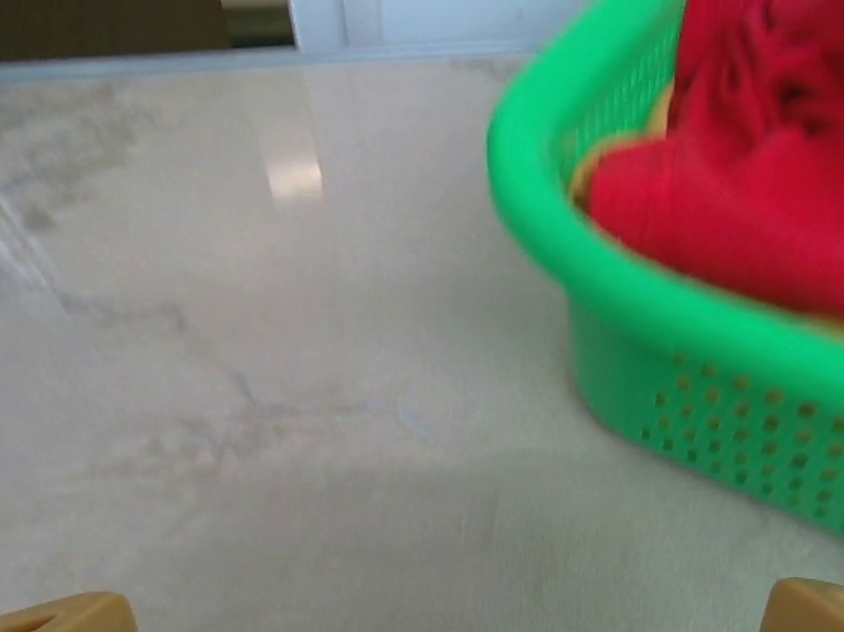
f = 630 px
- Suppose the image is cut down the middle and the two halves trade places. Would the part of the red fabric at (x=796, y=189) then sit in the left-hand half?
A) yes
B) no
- A) yes
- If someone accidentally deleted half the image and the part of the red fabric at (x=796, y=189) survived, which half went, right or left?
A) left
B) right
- A) left
